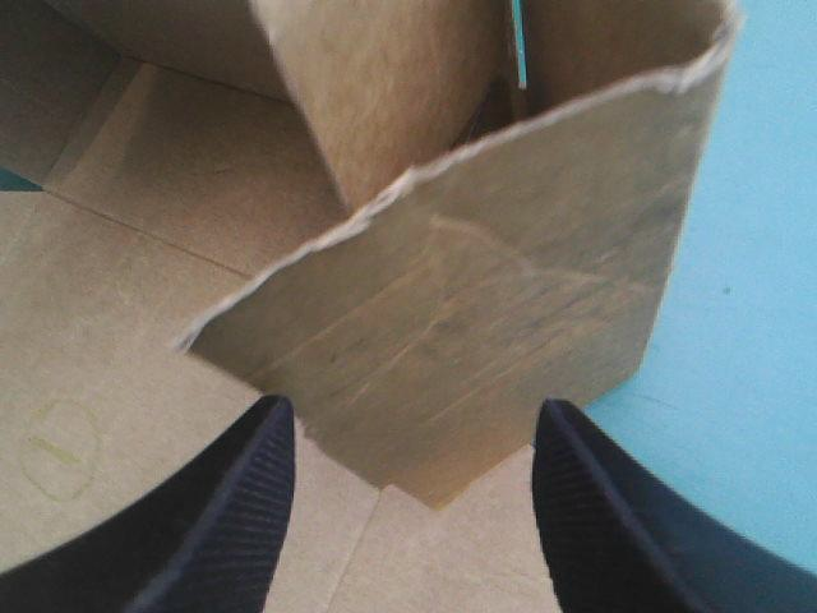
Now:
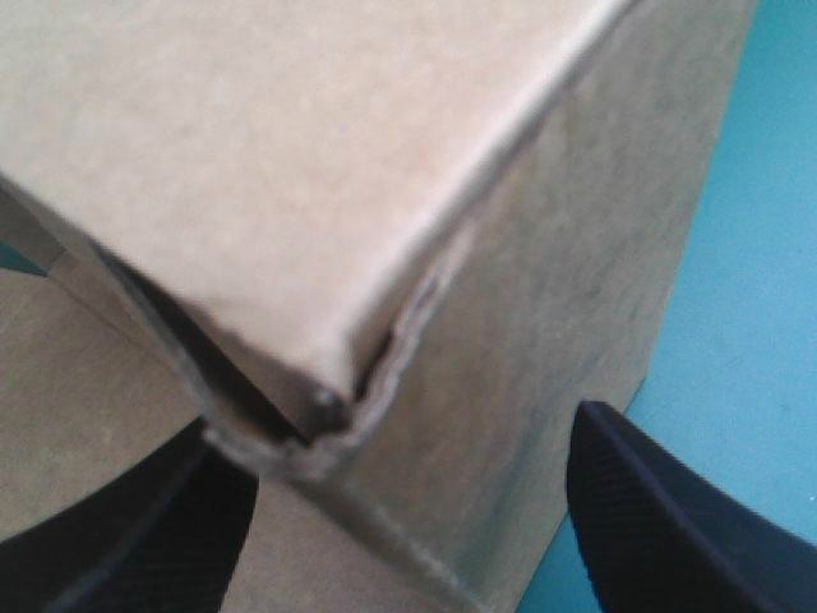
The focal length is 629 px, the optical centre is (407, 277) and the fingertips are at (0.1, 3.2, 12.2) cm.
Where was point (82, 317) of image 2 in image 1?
[81, 216]
